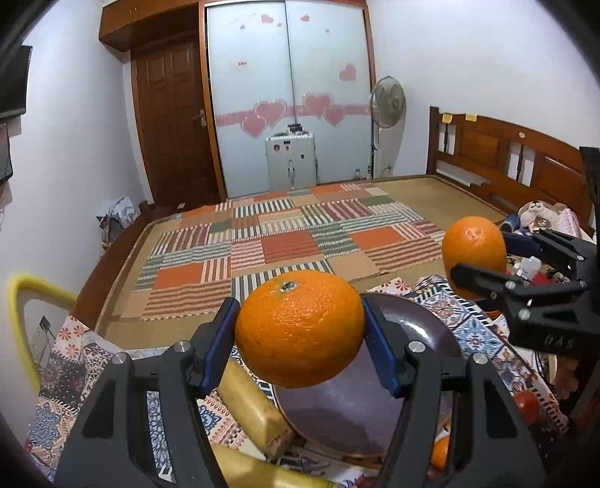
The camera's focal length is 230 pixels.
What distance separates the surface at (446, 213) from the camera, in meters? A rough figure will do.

0.92

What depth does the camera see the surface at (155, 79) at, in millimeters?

1640

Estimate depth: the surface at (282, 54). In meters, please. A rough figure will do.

1.47

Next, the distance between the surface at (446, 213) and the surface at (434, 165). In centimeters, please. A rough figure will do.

71

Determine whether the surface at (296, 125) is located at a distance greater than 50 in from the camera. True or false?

True.

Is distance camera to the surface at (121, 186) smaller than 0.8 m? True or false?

False.

